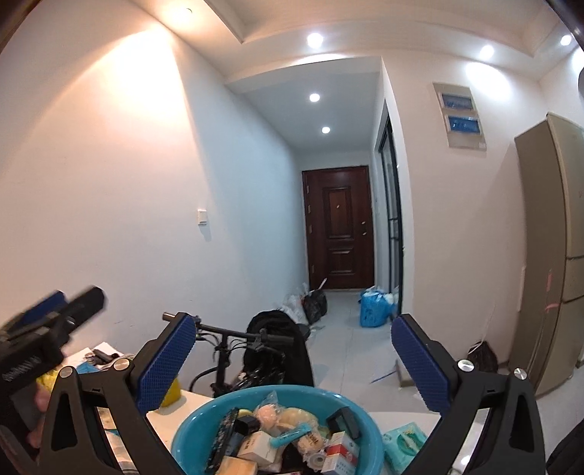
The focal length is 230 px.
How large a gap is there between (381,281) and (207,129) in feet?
10.333

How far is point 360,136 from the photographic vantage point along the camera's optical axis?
311.9 centimetres

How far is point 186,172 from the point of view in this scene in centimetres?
123.0

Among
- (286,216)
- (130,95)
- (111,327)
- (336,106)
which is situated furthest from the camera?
(286,216)

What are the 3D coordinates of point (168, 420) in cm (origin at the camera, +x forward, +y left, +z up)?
(37.4, 30.0, -43.8)

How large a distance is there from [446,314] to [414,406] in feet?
2.121

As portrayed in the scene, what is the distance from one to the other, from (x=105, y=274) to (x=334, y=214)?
12.225 feet

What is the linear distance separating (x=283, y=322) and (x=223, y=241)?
76.5cm

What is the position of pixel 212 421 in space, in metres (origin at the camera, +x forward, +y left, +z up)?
(0.335, 0.157, -0.361)

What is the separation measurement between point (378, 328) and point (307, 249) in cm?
213.9

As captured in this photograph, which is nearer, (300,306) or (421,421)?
(421,421)

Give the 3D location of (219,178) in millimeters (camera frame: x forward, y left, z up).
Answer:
(1585, 516, 423)

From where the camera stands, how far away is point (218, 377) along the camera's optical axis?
75.5 cm

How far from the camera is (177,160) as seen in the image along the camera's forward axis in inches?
44.99

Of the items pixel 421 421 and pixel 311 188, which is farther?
pixel 311 188

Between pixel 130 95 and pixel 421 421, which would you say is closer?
pixel 421 421

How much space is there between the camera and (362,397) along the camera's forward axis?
4.216 ft

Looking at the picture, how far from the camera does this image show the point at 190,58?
1.128 metres

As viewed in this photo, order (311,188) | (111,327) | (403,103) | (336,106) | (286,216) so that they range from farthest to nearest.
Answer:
(311,188) > (286,216) > (336,106) > (403,103) > (111,327)

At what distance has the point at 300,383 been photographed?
111.0 cm

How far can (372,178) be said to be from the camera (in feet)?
12.078

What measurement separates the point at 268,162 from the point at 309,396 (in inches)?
98.15

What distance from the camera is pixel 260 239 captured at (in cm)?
224.3
